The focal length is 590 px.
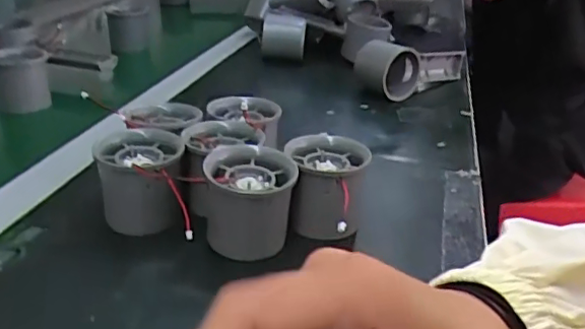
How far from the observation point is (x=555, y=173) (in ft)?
3.318

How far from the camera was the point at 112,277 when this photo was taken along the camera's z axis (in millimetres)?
340

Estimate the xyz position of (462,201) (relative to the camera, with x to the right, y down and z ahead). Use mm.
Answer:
(128, 28, 447)

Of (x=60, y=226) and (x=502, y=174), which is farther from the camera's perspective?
(x=502, y=174)

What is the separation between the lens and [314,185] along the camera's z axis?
371 millimetres

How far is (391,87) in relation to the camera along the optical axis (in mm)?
650

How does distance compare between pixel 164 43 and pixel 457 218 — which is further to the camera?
pixel 164 43

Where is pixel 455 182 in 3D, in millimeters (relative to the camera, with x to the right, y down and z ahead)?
(130, 14, 473)

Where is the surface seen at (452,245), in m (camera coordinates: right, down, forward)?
(0.106, 0.054, 0.394)

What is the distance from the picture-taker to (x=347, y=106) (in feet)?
2.050

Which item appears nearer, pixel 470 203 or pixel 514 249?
pixel 514 249

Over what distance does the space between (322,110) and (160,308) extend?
332mm

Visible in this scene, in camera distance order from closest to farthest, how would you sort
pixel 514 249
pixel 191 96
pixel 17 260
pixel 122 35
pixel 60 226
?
pixel 514 249 < pixel 17 260 < pixel 60 226 < pixel 191 96 < pixel 122 35

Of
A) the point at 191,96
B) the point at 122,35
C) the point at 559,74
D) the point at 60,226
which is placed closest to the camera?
the point at 60,226

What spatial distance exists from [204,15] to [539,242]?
0.912 m

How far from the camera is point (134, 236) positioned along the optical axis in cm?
37.8

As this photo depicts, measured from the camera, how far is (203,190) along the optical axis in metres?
0.352

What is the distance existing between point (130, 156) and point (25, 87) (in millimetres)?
243

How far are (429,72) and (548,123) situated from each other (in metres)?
0.353

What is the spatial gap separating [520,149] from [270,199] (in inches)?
28.75

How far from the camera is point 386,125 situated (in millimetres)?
580

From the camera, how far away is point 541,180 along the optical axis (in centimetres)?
101.2

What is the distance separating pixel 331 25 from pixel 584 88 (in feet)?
1.467
